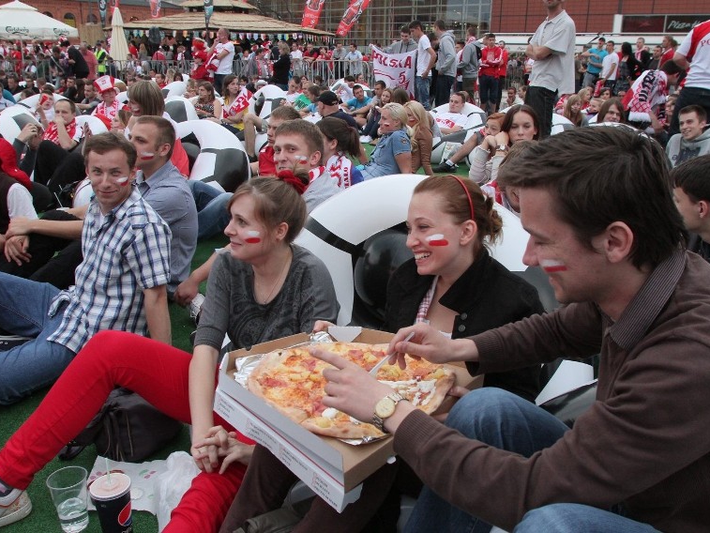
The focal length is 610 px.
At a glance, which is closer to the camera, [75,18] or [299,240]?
[299,240]

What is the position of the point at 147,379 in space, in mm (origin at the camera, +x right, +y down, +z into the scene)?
(-844, 461, 2478)

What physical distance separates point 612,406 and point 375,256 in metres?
1.78

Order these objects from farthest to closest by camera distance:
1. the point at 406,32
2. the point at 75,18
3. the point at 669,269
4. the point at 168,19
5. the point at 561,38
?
the point at 75,18, the point at 168,19, the point at 406,32, the point at 561,38, the point at 669,269

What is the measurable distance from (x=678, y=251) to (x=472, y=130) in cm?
851

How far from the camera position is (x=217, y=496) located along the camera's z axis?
6.84 feet

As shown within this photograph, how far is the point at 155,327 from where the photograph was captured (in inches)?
117

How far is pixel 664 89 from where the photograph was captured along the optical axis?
8.66m

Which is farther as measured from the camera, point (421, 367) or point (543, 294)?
point (543, 294)

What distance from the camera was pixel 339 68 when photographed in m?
18.8

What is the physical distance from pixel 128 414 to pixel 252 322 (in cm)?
68

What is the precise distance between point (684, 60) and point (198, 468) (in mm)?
5853

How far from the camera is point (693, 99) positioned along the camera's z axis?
577cm

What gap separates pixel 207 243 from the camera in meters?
5.69

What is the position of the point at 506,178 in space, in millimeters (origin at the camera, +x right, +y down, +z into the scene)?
(363, -210, 1447)

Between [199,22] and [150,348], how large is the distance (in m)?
28.8

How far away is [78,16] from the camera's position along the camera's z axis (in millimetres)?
60435

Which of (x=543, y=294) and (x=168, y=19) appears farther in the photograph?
(x=168, y=19)

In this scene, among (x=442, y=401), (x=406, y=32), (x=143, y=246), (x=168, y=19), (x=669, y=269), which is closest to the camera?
(x=669, y=269)

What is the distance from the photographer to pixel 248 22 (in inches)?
1180

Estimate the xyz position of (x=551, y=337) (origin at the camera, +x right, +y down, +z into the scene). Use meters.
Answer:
(0.59, 0.21, 1.80)

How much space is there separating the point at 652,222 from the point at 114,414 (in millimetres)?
2206

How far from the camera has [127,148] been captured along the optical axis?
122 inches
